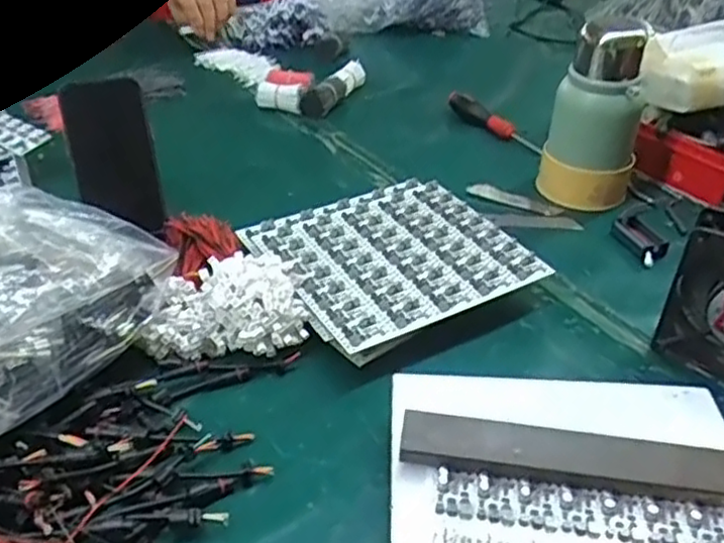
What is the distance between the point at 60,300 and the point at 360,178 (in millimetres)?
379

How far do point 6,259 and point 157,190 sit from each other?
0.217m

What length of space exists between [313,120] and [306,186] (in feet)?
0.536

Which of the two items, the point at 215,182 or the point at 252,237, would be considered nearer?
the point at 252,237

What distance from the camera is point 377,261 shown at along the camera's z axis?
23.49 inches

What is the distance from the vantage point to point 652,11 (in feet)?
3.332

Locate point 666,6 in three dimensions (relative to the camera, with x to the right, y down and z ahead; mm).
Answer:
(433, -376, 997)

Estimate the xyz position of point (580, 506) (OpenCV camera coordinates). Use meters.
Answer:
(0.126, 0.135, 0.405)

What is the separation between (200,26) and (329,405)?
0.694 meters

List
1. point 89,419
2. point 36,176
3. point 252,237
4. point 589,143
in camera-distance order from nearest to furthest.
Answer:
point 89,419
point 252,237
point 589,143
point 36,176

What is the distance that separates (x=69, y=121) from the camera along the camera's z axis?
63.4 cm

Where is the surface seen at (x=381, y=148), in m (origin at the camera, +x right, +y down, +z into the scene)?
(0.025, -0.160, 0.919)

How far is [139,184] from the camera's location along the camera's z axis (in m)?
0.655

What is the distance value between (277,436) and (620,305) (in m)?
0.322

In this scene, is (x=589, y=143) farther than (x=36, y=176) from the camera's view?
No

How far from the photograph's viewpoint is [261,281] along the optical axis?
0.526 metres

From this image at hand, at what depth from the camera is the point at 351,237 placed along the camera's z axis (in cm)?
62.3

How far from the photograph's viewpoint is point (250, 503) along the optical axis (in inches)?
17.57

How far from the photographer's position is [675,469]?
40.7 centimetres

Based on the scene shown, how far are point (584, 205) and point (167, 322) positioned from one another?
0.439m

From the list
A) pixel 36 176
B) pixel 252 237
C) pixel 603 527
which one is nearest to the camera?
pixel 603 527

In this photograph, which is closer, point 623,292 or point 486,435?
point 486,435

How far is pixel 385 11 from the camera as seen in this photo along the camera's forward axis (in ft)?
3.646
